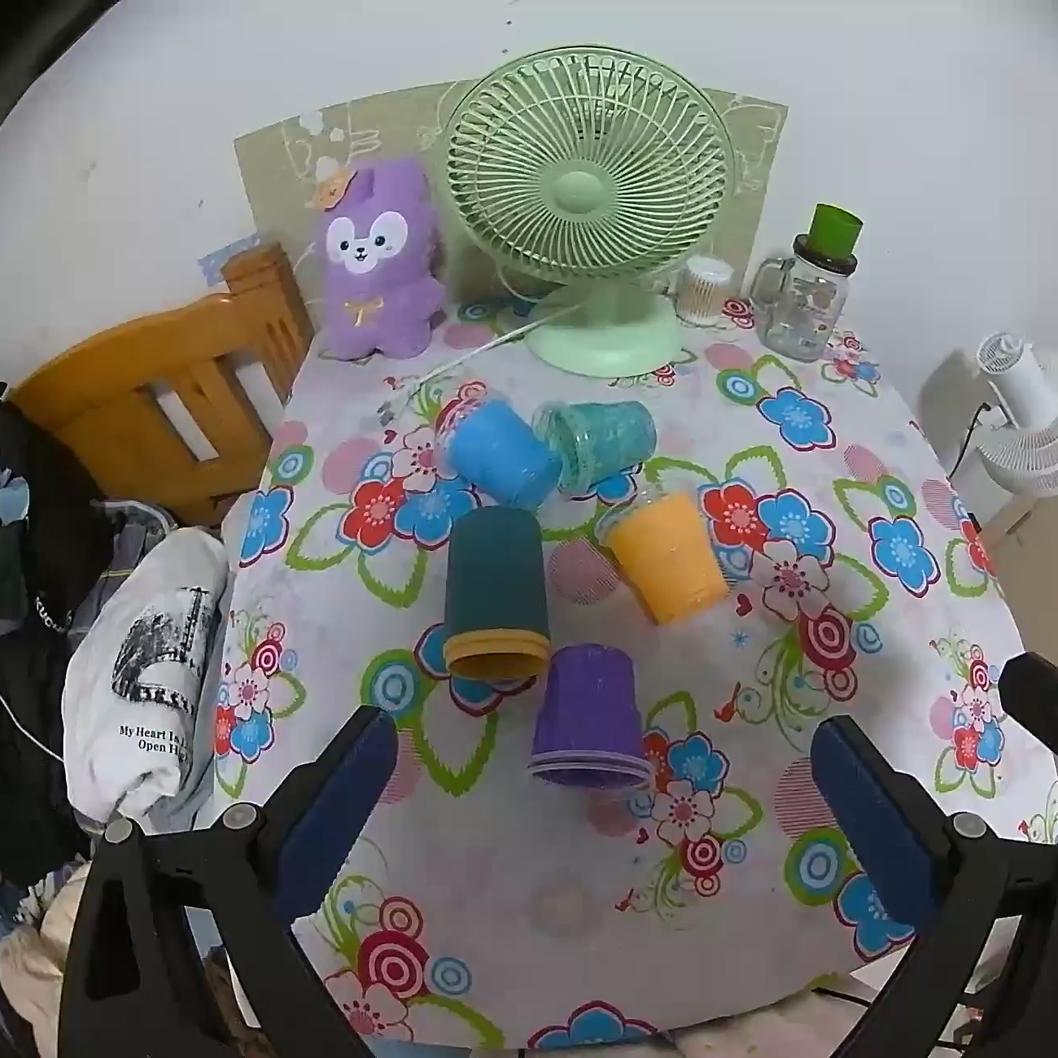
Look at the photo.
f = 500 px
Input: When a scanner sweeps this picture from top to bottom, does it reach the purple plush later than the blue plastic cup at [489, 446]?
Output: no
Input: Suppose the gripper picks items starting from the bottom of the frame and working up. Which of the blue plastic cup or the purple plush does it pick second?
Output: the purple plush
